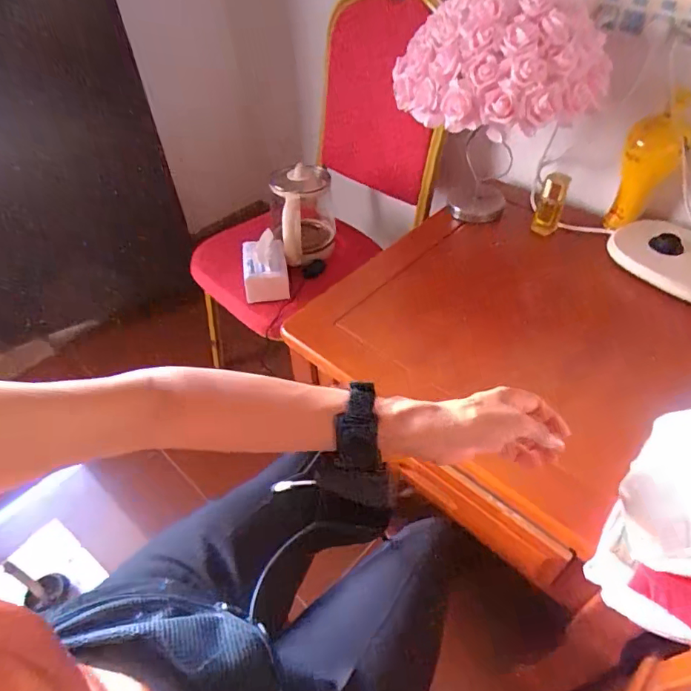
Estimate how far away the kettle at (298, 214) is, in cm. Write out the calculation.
Opposite edges: (297, 163), (311, 262)
Actual size ≈ 22.4 cm
Apparent size = √((311 - 297)² + (262 - 163)²) = 100 px
Focal length ≈ 480 px
Depth = focal length · actual size / apparent size = 480 · 22.4 / 100 = 107.5 cm
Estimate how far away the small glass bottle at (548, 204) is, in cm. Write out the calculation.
Opposite edges: (559, 172), (540, 235)
Actual size ≈ 12.5 cm
Apparent size = √((559 - 540)² + (235 - 172)²) = 66 px
Depth = focal length · actual size / apparent size = 480 · 12.5 / 66 = 90.9 cm
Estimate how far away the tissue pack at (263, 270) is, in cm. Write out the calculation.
Opposite edges: (268, 227), (277, 301)
Actual size ≈ 15.5 cm
Apparent size = √((277 - 268)² + (301 - 227)²) = 75 px
Depth = focal length · actual size / apparent size = 480 · 15.5 / 75 = 99.2 cm
